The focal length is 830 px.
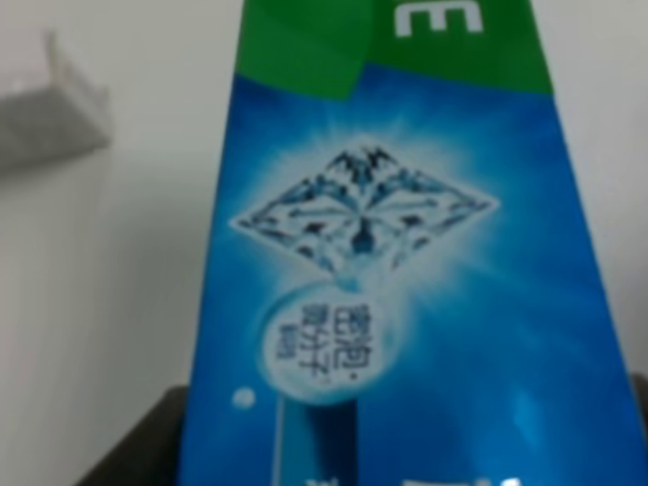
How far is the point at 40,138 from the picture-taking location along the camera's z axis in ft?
1.200

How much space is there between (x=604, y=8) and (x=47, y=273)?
0.959 feet

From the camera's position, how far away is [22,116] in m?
0.344

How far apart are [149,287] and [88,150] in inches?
2.74

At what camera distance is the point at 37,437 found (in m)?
0.362

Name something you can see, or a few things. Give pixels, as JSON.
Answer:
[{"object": "carton", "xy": [392, 241]}]

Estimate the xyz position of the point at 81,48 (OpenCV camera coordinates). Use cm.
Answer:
(-11.5, -9.2, 40.3)

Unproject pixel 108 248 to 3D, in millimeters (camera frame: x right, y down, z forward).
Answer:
(-95, 2, 376)

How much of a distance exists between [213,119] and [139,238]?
6.5 cm

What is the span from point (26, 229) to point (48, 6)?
0.111 meters

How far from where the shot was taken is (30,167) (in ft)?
1.265

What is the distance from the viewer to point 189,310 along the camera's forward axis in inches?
14.54

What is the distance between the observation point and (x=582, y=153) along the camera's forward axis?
0.386 meters

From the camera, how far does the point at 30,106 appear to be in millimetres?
338

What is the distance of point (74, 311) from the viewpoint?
14.63 inches
